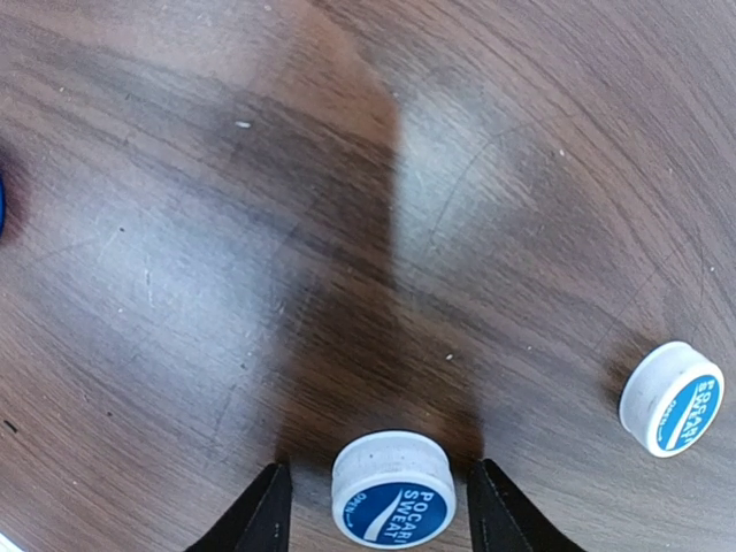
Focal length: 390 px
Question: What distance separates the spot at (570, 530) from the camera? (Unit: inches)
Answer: Around 4.1 inches

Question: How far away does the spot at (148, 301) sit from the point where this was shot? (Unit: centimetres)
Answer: Around 7.9 centimetres

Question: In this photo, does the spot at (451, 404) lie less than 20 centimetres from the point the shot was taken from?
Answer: Yes

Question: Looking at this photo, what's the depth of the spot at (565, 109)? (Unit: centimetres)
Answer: Around 7.0 centimetres

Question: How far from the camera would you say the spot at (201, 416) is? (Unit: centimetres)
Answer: Around 8.7 centimetres

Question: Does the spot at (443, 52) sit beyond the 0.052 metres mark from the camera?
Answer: Yes

